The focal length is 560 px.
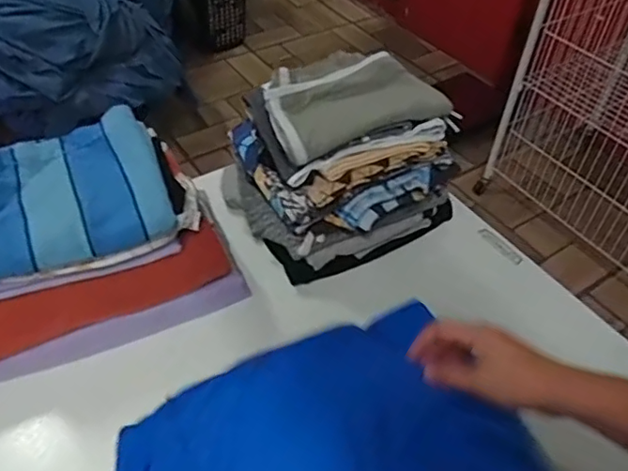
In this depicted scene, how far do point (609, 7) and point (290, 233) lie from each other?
1.355m

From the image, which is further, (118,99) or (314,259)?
(118,99)

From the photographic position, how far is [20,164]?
63.8 centimetres

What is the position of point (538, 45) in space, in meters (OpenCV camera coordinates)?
(0.652, -0.554, 1.600)

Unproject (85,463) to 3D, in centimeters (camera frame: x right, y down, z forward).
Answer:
(-28.0, 28.0, 70.2)

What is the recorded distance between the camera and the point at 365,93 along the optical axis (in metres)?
0.717

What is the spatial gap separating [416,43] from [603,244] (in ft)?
4.791

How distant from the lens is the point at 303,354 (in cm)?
60.5

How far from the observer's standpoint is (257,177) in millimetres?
753

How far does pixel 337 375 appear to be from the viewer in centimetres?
58.9

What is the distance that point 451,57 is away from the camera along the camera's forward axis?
8.652 ft

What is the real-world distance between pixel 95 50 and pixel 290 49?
1238 mm

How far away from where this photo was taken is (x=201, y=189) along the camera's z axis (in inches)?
35.67

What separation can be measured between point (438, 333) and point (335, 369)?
12.6 cm

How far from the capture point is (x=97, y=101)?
168.1 cm

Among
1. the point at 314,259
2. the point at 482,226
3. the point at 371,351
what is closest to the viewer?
the point at 371,351

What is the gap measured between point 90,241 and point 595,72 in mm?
1589

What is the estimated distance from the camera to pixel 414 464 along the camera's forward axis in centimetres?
55.2

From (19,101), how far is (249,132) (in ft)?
3.864

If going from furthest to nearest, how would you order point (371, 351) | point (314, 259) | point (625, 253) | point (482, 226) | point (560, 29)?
1. point (625, 253)
2. point (560, 29)
3. point (482, 226)
4. point (314, 259)
5. point (371, 351)

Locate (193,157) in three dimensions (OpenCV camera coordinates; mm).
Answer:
(-449, -296, 2078)

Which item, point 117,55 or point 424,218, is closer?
point 424,218

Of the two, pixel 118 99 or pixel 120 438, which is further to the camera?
pixel 118 99
